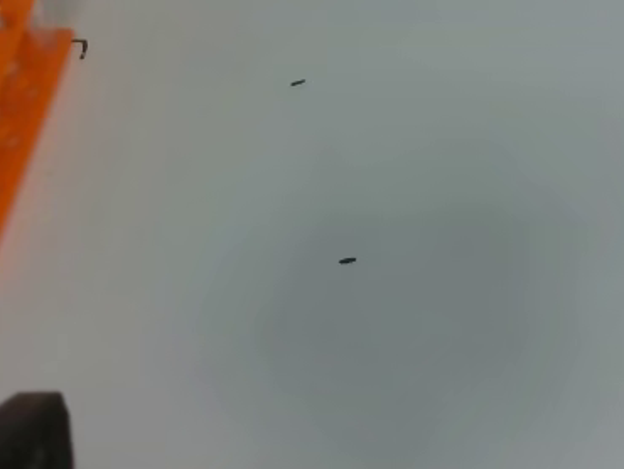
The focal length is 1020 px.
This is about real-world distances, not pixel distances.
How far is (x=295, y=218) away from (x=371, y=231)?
3.8 centimetres

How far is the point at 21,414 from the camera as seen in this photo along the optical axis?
118 mm

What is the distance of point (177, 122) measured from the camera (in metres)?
0.542

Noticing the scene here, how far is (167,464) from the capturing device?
1.369ft

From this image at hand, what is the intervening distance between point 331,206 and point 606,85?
168 mm

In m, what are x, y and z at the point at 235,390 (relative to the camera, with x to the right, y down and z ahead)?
(-0.032, 0.065, 0.436)

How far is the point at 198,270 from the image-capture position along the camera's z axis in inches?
18.85

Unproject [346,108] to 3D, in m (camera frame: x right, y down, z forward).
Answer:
(0.018, -0.066, 0.540)

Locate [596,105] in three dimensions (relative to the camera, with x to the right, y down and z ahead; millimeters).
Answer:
(149, -68, 530)

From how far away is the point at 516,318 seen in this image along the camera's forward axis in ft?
1.472

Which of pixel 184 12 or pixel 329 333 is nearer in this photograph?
pixel 329 333

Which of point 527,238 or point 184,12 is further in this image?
point 184,12

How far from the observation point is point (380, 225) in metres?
0.488

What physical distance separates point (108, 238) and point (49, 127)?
8.6 centimetres

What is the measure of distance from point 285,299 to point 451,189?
0.101m

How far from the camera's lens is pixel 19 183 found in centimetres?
52.0

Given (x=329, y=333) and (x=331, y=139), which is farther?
(x=331, y=139)

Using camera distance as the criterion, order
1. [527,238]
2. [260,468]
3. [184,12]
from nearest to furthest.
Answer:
1. [260,468]
2. [527,238]
3. [184,12]

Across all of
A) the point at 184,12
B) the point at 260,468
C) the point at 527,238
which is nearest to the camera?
the point at 260,468

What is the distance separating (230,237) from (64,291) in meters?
0.078

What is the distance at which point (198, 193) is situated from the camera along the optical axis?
1.670 feet

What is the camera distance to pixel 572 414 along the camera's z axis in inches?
16.42

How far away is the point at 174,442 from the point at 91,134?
7.42 inches
